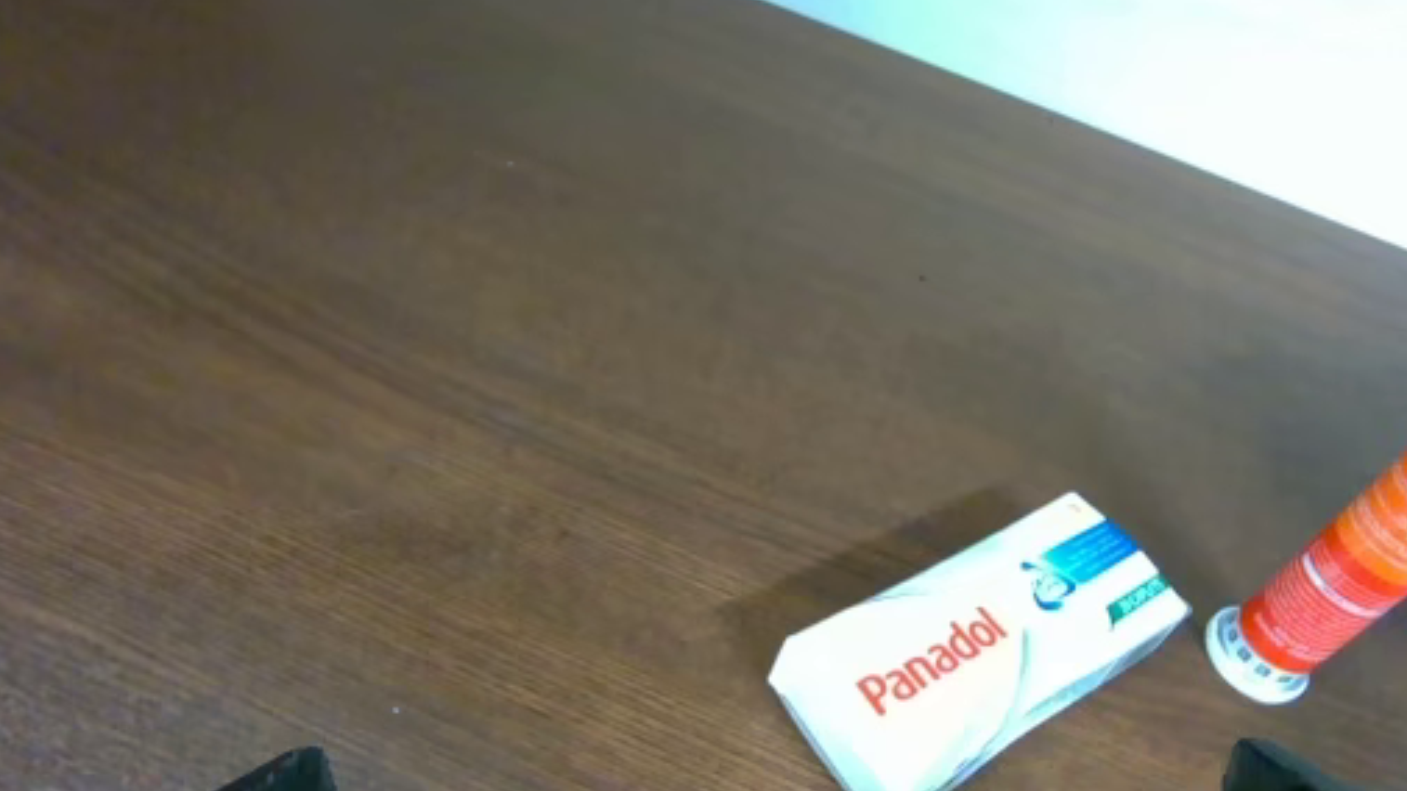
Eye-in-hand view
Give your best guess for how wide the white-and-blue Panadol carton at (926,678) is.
Around 50 mm
